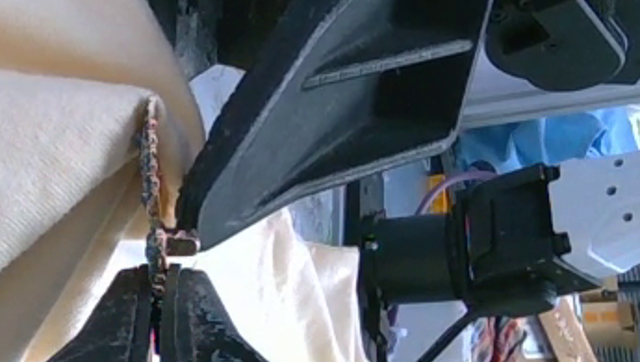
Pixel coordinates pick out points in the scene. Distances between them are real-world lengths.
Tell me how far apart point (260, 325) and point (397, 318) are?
0.283 metres

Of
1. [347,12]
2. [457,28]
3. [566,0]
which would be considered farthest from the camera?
[566,0]

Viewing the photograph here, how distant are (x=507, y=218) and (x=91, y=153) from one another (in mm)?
420

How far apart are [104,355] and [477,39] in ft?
0.355

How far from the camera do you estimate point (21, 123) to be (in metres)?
0.146

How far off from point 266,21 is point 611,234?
1.154 ft

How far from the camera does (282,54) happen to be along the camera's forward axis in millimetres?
134

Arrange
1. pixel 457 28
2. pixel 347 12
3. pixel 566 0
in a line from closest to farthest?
pixel 347 12
pixel 457 28
pixel 566 0

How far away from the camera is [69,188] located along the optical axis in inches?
5.89

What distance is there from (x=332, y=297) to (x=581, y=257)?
14.8 cm

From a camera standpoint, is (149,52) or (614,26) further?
(614,26)

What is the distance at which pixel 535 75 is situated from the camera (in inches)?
11.43

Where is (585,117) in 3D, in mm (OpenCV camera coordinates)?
(279, -67, 920)

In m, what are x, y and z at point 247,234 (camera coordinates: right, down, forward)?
(-0.037, 0.027, 0.396)

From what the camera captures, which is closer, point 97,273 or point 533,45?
point 97,273

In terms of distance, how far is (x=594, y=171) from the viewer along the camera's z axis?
505 millimetres

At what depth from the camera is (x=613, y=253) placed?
499 millimetres

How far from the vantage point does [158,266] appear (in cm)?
13.3

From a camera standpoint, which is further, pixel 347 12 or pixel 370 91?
pixel 370 91

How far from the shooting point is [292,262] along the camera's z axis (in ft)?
1.429

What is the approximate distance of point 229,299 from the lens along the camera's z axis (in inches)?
14.38

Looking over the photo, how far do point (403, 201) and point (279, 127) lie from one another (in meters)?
0.620

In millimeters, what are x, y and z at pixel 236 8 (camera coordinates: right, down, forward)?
(-21, -43, 197)
